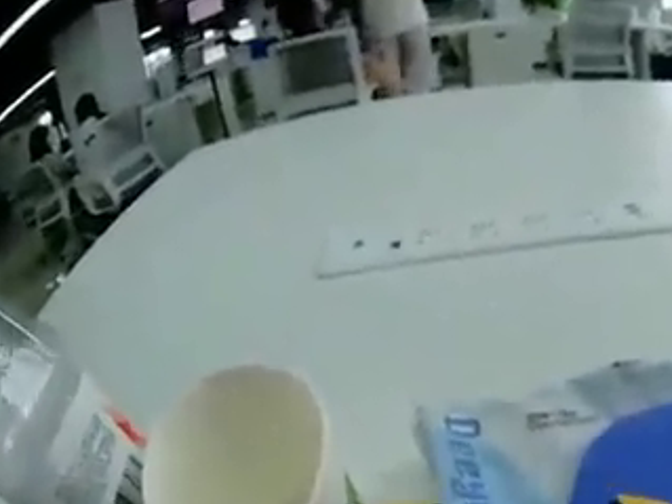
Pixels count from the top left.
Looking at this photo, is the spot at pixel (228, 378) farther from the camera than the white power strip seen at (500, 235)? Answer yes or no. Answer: No.
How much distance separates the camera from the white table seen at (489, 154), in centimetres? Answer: 47.6cm.
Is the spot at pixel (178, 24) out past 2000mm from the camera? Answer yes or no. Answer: Yes.
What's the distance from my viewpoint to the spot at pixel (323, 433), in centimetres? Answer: 12.0cm.
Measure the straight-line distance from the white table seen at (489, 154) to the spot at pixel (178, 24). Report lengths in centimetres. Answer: 332.1cm.
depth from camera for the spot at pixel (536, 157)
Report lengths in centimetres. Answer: 44.5cm.
